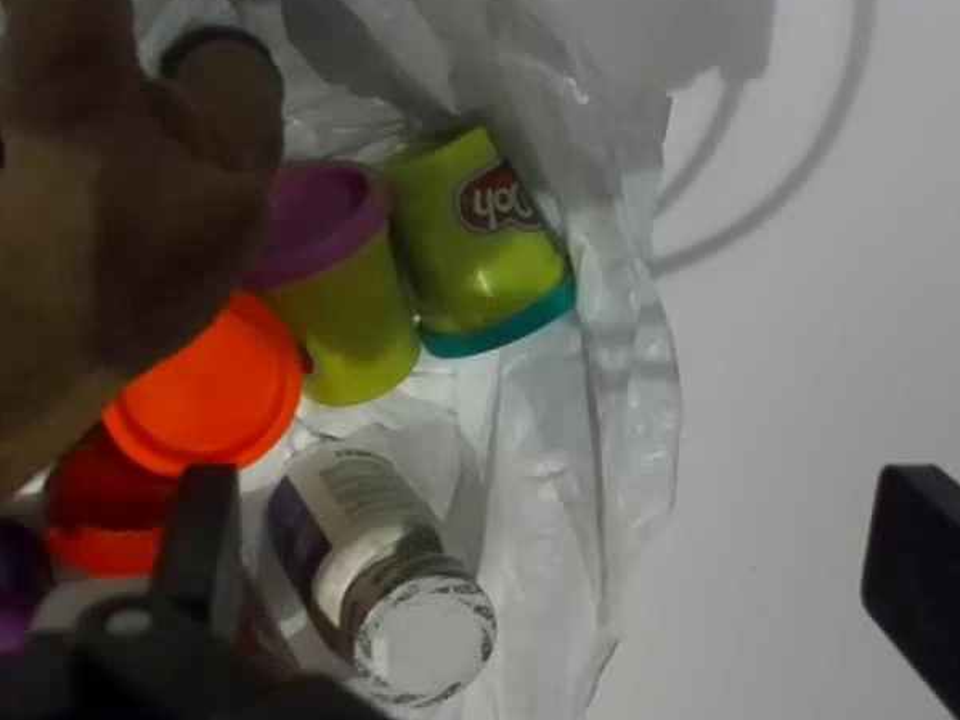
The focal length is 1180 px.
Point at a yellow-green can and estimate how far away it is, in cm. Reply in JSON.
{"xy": [355, 327], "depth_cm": 31.2}
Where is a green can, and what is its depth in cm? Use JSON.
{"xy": [475, 239], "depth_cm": 31.3}
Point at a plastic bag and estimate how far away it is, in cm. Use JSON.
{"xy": [625, 400], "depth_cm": 32.1}
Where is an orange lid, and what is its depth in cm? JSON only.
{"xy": [206, 385], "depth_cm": 29.1}
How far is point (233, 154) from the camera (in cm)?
22.4
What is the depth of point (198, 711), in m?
0.097
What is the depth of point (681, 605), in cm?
44.3
